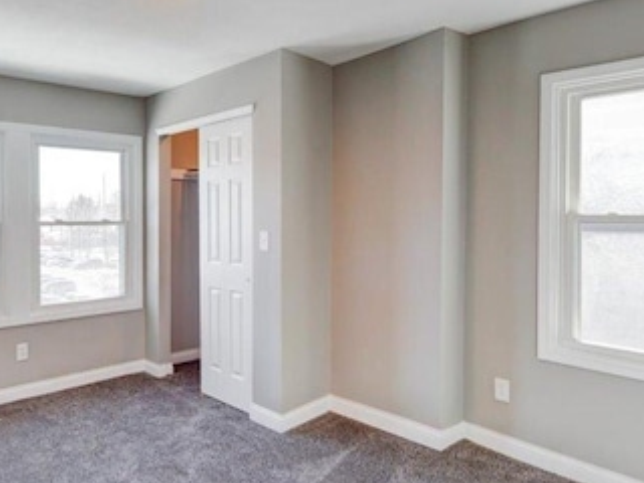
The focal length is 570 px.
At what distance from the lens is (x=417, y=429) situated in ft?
11.5

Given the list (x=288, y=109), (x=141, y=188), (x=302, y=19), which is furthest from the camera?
(x=141, y=188)

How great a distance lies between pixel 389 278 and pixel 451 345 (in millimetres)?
513

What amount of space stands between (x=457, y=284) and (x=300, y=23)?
1.73 m

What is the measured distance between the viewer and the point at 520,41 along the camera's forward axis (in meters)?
3.19

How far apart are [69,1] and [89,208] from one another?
219 centimetres

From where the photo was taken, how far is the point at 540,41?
3.12 m

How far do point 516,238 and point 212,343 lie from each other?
7.20ft

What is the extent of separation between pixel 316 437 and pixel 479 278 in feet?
4.41

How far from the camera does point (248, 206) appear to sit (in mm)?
3800

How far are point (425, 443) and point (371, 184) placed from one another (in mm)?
1560

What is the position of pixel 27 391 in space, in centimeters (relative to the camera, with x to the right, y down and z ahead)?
(-217, 110, 396)

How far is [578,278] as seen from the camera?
10.2ft

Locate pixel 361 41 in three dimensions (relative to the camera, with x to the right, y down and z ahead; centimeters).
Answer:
(22, -121, 339)

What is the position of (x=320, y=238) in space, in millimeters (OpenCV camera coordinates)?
(-31, -30, 3858)

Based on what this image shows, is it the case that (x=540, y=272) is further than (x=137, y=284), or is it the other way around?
(x=137, y=284)

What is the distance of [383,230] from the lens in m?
3.62

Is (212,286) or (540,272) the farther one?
(212,286)

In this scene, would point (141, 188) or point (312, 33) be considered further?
point (141, 188)

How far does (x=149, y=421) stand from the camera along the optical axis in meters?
3.62

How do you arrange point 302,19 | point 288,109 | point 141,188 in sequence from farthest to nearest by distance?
point 141,188
point 288,109
point 302,19

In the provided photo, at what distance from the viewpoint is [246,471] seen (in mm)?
3028

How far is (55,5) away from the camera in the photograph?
254 cm
